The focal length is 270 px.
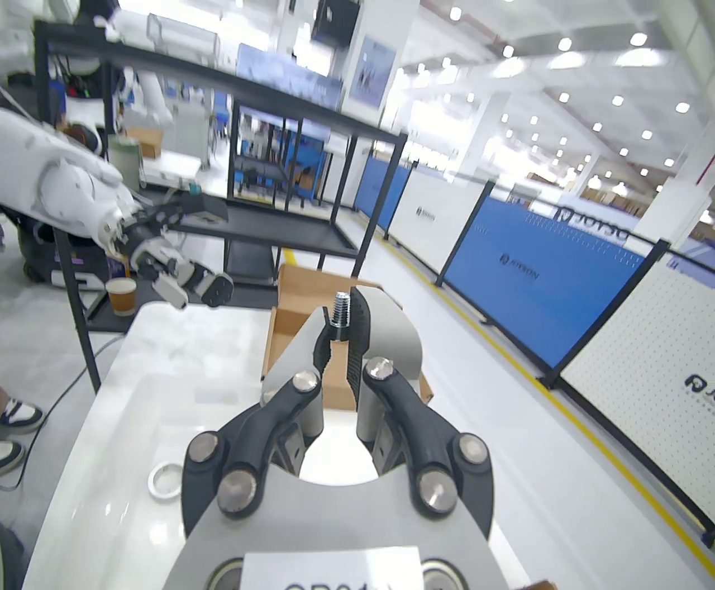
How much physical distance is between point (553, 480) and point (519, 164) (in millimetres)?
4637

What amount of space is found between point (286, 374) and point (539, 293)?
7.673 ft

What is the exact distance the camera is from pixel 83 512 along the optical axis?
0.847 ft

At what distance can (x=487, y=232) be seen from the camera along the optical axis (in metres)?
2.407

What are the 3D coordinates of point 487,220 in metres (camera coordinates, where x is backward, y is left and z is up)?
(-2.426, -1.265, 0.637)

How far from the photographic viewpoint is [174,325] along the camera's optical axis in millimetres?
528

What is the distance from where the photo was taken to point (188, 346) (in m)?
0.493

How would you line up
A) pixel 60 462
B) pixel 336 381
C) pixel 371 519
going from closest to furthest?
1. pixel 371 519
2. pixel 336 381
3. pixel 60 462

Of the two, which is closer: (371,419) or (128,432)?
(371,419)

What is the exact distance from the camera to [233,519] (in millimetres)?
52

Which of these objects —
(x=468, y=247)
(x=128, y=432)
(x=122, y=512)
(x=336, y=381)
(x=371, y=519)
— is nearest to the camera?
(x=371, y=519)

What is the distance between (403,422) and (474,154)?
4.507 metres

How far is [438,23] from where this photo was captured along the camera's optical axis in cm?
306.3

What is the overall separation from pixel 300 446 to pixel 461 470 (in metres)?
0.046

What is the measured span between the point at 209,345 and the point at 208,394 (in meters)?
0.114

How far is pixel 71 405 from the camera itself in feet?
2.839

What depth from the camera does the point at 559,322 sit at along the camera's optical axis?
177.8 centimetres

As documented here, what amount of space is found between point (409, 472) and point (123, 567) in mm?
374

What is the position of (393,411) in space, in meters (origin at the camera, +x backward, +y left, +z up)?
(-0.074, -0.012, -0.034)

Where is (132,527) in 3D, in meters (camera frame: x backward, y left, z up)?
(-0.265, 0.232, -0.253)

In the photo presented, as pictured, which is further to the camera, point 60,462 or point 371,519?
point 60,462

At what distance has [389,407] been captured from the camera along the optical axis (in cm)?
7.6

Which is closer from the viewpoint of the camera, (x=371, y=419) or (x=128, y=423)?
(x=371, y=419)
